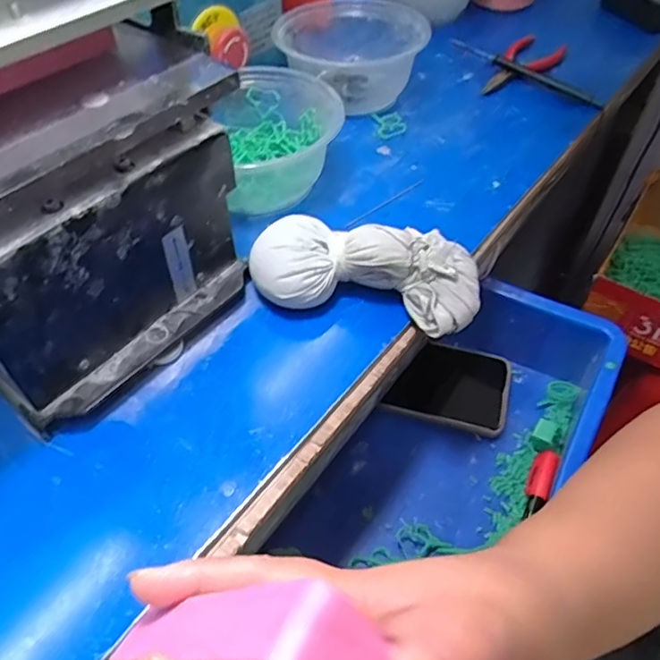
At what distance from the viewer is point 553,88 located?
1.761 ft

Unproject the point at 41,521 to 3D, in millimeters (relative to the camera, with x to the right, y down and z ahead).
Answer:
(-141, 93, 277)

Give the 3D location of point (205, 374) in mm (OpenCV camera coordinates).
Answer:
(-73, 26, 331)

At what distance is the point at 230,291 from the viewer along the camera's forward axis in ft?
1.16

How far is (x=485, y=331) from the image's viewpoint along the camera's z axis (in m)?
0.48

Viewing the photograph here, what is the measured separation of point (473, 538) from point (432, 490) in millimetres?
44

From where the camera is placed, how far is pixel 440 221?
0.43m

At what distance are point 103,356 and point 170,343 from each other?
0.04m

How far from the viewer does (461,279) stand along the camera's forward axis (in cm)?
34.1

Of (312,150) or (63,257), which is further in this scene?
(312,150)

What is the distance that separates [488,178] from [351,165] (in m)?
0.11

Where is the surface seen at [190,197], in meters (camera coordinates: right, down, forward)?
(-0.075, -0.071, 0.305)

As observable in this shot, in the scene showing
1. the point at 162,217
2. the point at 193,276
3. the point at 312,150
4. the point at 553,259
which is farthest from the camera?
the point at 553,259

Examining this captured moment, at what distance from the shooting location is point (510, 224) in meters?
0.43

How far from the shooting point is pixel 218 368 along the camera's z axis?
334mm

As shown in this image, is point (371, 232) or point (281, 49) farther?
point (281, 49)

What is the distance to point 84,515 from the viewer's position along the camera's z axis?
0.911ft

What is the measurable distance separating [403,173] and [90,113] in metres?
0.28

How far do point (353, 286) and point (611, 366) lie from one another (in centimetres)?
19.5

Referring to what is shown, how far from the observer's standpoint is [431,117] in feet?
1.66

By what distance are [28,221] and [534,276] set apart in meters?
1.00

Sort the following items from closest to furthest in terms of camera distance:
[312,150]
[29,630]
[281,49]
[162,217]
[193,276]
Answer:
[29,630], [162,217], [193,276], [312,150], [281,49]

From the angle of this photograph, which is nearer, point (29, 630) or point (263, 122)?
point (29, 630)
